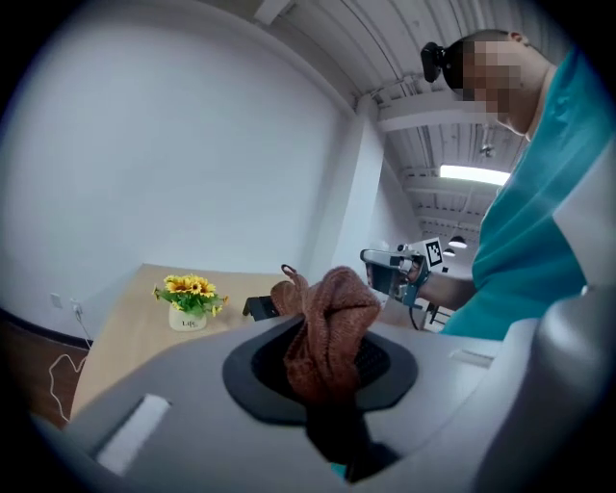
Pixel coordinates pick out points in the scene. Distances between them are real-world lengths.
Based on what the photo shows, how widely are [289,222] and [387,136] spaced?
2.054 m

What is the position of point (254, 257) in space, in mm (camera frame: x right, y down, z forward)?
(-422, 99, 1034)

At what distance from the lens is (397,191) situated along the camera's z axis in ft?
8.409

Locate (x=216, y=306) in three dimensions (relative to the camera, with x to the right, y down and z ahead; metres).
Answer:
(-0.303, 0.199, 0.394)

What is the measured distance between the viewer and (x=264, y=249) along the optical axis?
1.074m

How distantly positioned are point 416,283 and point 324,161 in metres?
1.313

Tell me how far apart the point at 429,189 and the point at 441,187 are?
237mm

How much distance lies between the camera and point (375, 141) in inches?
52.84

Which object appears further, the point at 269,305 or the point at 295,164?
the point at 295,164

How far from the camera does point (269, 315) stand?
1.594 feet

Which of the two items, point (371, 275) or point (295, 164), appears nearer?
point (371, 275)

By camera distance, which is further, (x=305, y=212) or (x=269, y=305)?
(x=305, y=212)

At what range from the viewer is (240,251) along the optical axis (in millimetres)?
950

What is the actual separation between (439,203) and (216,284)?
15.795 feet

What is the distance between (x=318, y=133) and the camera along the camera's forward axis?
112.2 centimetres

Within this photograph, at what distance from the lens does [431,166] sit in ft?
6.456

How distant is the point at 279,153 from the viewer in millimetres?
959

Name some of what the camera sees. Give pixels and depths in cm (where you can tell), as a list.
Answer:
- cloth [324, 327]
- phone [260, 307]: 49.6 cm
